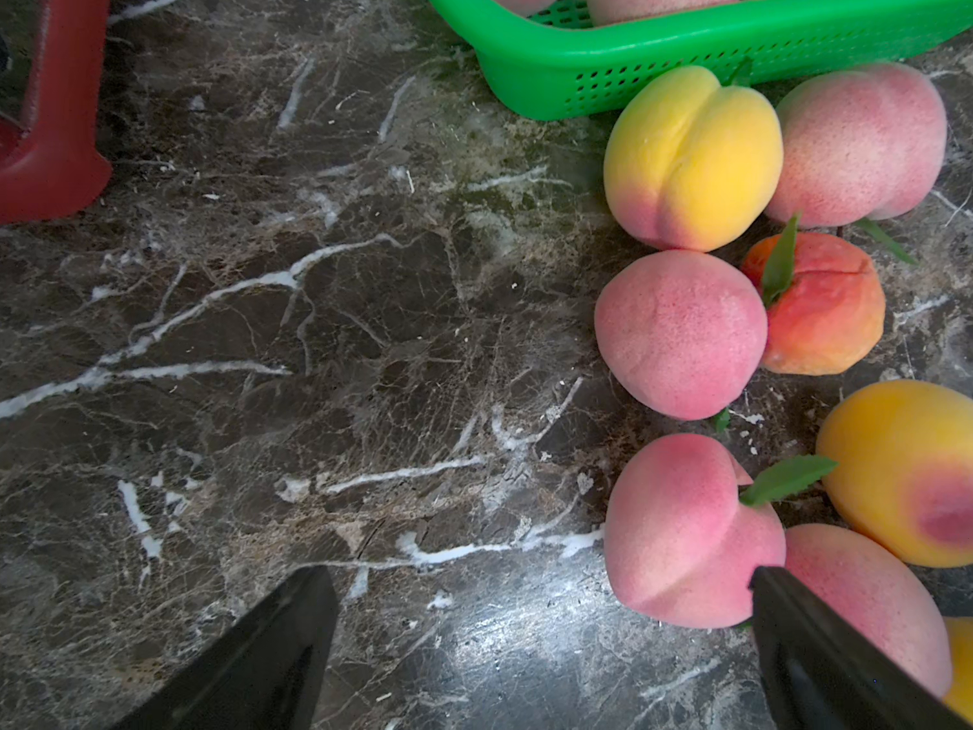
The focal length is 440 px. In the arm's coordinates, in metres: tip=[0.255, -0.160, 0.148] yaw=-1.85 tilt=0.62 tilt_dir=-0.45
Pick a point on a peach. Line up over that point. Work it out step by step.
Peach: pixel (925, 489)
Where the gripper would land: (508, 479)
Error right in the picture ≈ 0.176 m
Error up in the picture ≈ 0.003 m
Picture right, in the arm's axes = (cos(yaw), sin(yaw)) = (cos(-1.85), sin(-1.85)) = (-0.276, -0.961)
Picture up, in the arm's axes = (-sin(yaw), cos(yaw)) = (0.961, -0.276)
Move = error right * picture right + error up * picture up = 0.176 * (-0.276, -0.961) + 0.003 * (0.961, -0.276) = (-0.046, -0.170) m
Goal = tip + move = (0.255, -0.160) + (-0.046, -0.170) = (0.209, -0.330) m
Distance to move = sqrt((-0.046)^2 + (-0.170)^2) = 0.176 m
Lined up before the move (within 0.02 m)? 0.176 >= 0.02, so no
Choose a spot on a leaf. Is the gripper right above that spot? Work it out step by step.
Leaf: pixel (791, 475)
Where the gripper would land: (508, 479)
Error right in the picture ≈ 0.114 m
Error up in the picture ≈ 0.009 m
Picture right, in the arm's axes = (cos(yaw), sin(yaw)) = (cos(-1.85), sin(-1.85)) = (-0.276, -0.961)
Picture up, in the arm's axes = (-sin(yaw), cos(yaw)) = (0.961, -0.276)
Move = error right * picture right + error up * picture up = 0.114 * (-0.276, -0.961) + 0.009 * (0.961, -0.276) = (-0.023, -0.112) m
Goal = tip + move = (0.255, -0.160) + (-0.023, -0.112) = (0.232, -0.272) m
Distance to move = sqrt((-0.023)^2 + (-0.112)^2) = 0.114 m
Lined up (within 0.02 m)? 0.114 >= 0.02, so no
